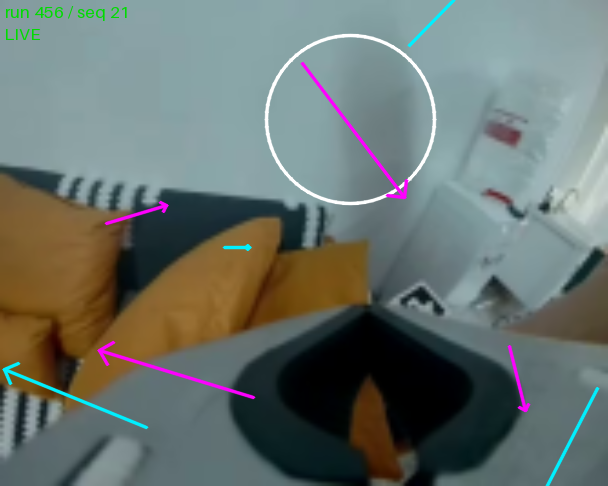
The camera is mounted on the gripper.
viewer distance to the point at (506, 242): 67.9 cm
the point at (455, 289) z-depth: 77.6 cm
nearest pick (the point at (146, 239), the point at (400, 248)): the point at (146, 239)
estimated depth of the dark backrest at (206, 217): 67.2 cm
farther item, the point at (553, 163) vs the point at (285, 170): the point at (553, 163)
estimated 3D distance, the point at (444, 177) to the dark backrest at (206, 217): 84.8 cm
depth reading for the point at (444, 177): 78.3 cm
